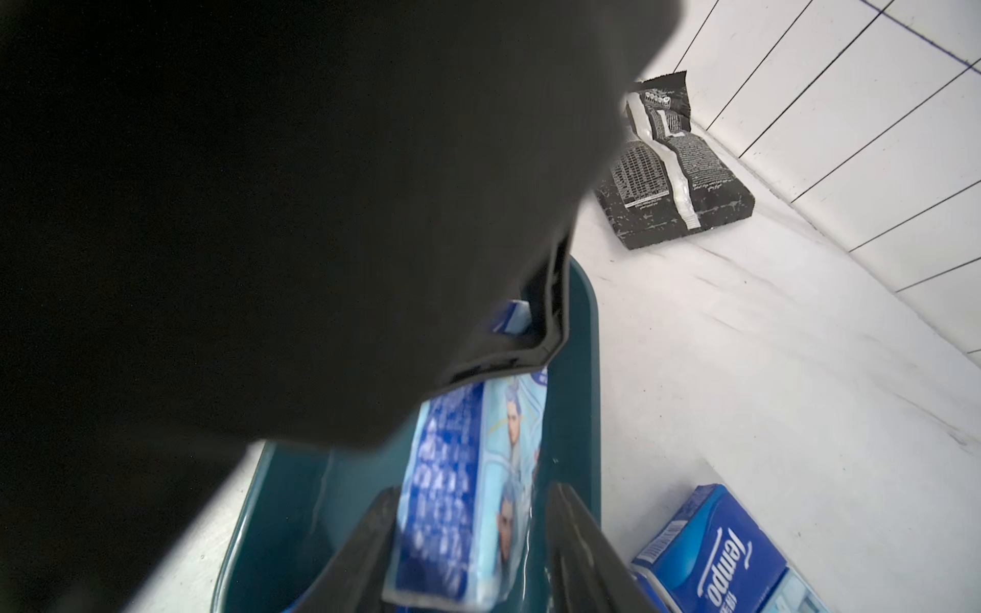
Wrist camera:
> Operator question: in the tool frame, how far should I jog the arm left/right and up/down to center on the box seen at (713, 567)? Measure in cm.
right: 13.5 centimeters; down: 12.4 centimeters
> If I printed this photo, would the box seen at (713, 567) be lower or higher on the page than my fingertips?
lower
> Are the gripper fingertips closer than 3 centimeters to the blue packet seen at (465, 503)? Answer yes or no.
yes
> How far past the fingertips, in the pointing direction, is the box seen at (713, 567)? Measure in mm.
52 millimeters
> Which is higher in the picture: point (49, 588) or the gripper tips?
the gripper tips
